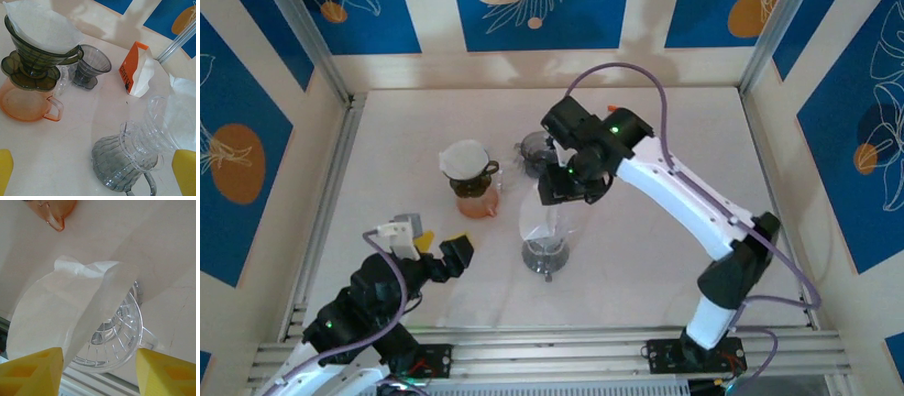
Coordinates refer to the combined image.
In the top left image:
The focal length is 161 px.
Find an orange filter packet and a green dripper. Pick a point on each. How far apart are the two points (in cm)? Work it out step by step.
Orange filter packet: at (134, 69), depth: about 51.9 cm
Green dripper: at (36, 57), depth: about 21.0 cm
Difference in the image plane: about 21.8 cm
Depth difference = 51.9 - 21.0 = 30.9 cm
Distance = sqrt(difference in the image plane^2 + depth difference^2) = sqrt(21.8^2 + 30.9^2) = 37.8 cm
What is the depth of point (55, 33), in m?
0.229
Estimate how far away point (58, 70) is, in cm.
30.2
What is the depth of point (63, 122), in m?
0.349
